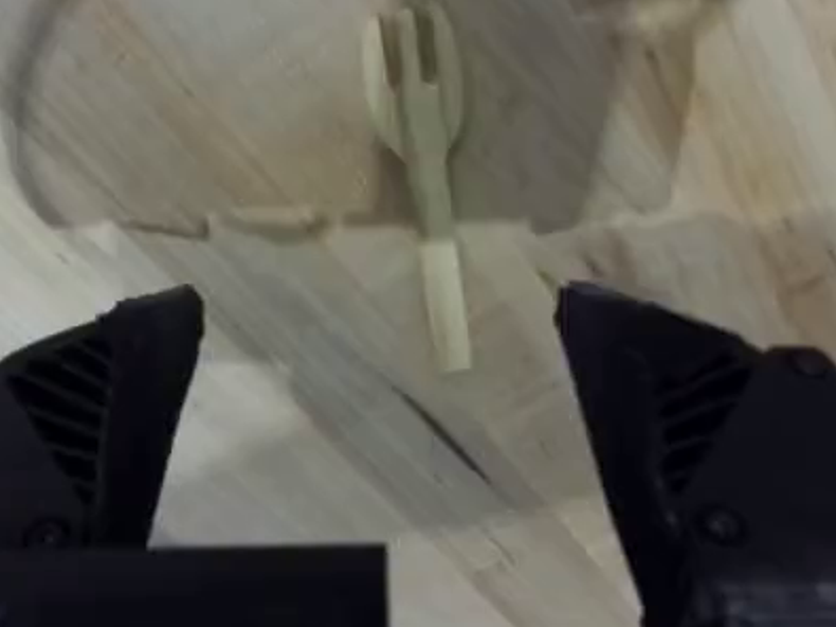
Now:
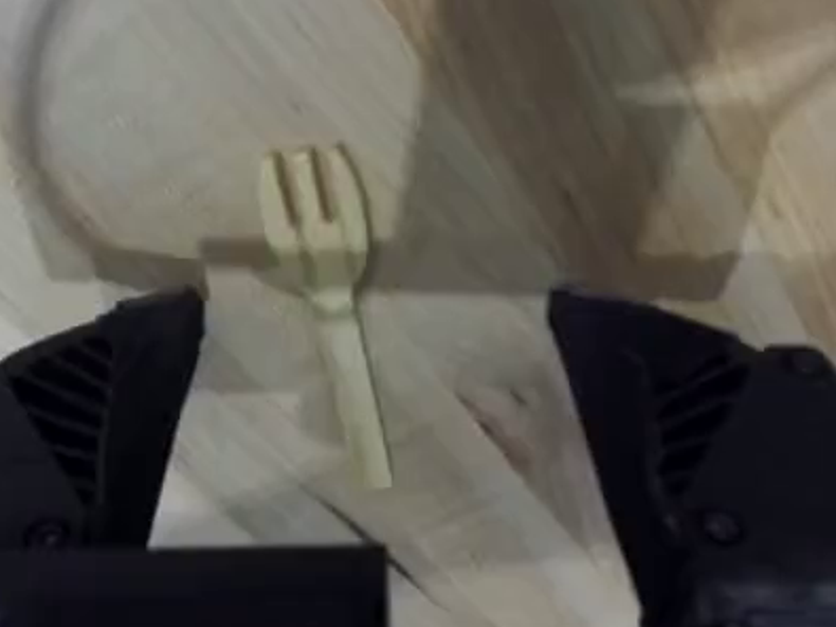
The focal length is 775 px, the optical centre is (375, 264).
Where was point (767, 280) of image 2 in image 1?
[832, 133]
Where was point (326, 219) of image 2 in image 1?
[426, 78]
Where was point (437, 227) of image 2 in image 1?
[528, 89]
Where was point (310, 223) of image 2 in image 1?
[410, 83]
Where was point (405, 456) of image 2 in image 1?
[482, 337]
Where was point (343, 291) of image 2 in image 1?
[438, 158]
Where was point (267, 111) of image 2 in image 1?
out of view
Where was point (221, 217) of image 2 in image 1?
[320, 85]
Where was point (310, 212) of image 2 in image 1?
[410, 72]
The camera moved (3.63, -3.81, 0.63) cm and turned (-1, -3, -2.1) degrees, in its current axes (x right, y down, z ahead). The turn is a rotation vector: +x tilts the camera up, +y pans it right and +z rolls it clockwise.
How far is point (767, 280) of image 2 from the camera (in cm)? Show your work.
Same point in image 1: (832, 133)
Lens distortion: small
Corrected for the turn = (832, 133) rotated by (1, 3, 2.1) degrees = (895, 133)
Shift in y = 133 - 280 = -147 px
Pixels from centre = 133 - 264 = -131 px
Depth = (focal length × move down - pixels from centre × move ahead) / shift = (775 × (-3.81) - (-131) × 0.63) / (-147) = (-2952.75 - (-82.53)) / (-147) = -2870.22 / (-147) = 19.5 cm
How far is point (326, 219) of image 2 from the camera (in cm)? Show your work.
Same point in image 1: (426, 78)
Lens distortion: small
Corrected for the turn = (426, 78) rotated by (1, 3, 2.1) degrees = (474, 65)
Shift in y = 65 - 219 = -154 px
Pixels from centre = 65 - 264 = -199 px
Depth = (focal length × move down - pixels from centre × move ahead) / shift = (775 × (-3.81) - (-199) × 0.63) / (-154) = (-2952.75 - (-125.37)) / (-154) = -2827.38 / (-154) = 18.4 cm
